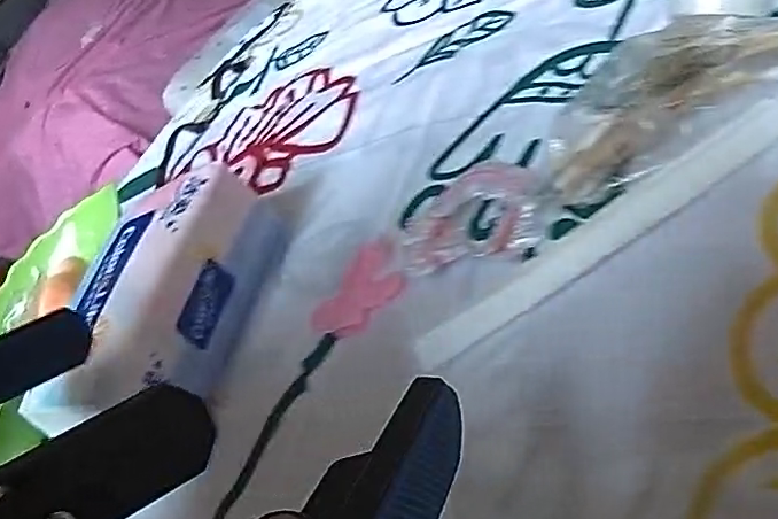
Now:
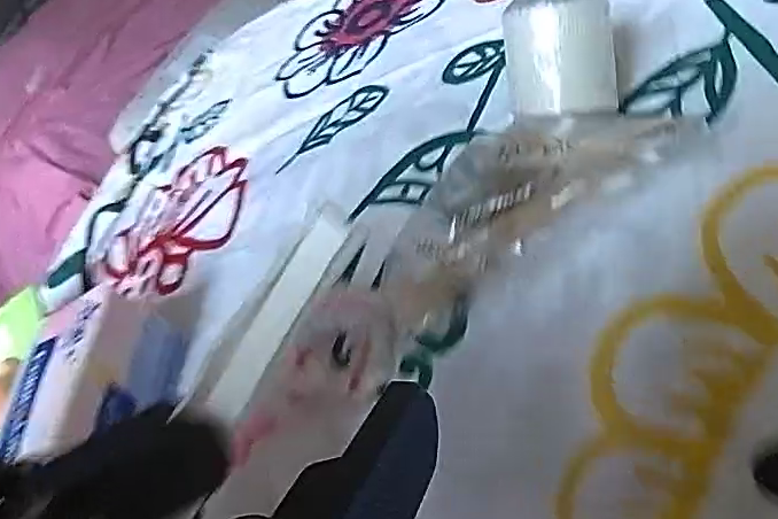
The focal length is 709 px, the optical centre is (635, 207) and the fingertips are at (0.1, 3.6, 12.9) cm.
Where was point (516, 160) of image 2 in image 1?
[686, 45]
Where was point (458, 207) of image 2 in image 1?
[623, 87]
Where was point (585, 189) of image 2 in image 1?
[748, 76]
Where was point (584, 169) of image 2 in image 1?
[749, 58]
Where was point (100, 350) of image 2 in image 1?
[203, 223]
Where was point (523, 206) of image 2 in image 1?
[695, 82]
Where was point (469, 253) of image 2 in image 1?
[639, 123]
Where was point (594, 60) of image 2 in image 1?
out of view
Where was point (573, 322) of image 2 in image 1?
[738, 188]
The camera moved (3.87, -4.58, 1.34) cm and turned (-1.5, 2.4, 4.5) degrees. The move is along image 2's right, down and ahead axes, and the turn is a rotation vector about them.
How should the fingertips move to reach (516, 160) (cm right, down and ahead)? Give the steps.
In image 1: (686, 45)
Lens distortion: small
With the camera's turn undone = (686, 45) rotated by (1.5, -2.4, -4.5) degrees = (643, 23)
Parallax in y = 23 − 160 = -137 px
Pixels from centre = 23 − 207 = -184 px
Depth = (focal length × move down − pixels from centre × move ahead) ÷ parallax = (709 × (-4.58) − (-184) × 1.34) ÷ (-137) = (-3247.22 − (-246.56)) ÷ (-137) = -3000.66 ÷ (-137) = 21.9 cm
Right of the camera = (x − centre x) × depth ÷ focal length = (516 − 635) × 21.9 ÷ 709 = -3.7 cm
Down from the camera = (y − centre y) × depth ÷ focal length = (160 − 207) × 21.9 ÷ 709 = -1.5 cm
Offset = (right, down, depth) − fingertips = (-3.7, -1.5, 21.9) − (0.1, 3.6, 12.9) = (-3.8, -5.1, 9.0) cm
Would the fingertips close on that exact spot? no
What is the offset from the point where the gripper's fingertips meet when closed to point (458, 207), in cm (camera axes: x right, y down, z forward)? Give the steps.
In image 1: (623, 87)
Lens distortion: small
With the camera's turn undone = (623, 87) rotated by (1.5, -2.4, -4.5) degrees = (583, 70)
Parallax in y = 70 − 207 = -137 px
Pixels from centre = 70 − 207 = -137 px
Depth = (focal length × move down − pixels from centre × move ahead) ÷ parallax = (709 × (-4.58) − (-137) × 1.34) ÷ (-137) = (-3247.22 − (-183.58)) ÷ (-137) = -3063.64 ÷ (-137) = 22.4 cm
Right of the camera = (x − centre x) × depth ÷ focal length = (458 − 635) × 22.4 ÷ 709 = -5.6 cm
Down from the camera = (y − centre y) × depth ÷ focal length = (207 − 207) × 22.4 ÷ 709 = 0.0 cm
Offset = (right, down, depth) − fingertips = (-5.6, 0.0, 22.4) − (0.1, 3.6, 12.9) = (-5.7, -3.6, 9.5) cm
Would the fingertips close on that exact spot? no
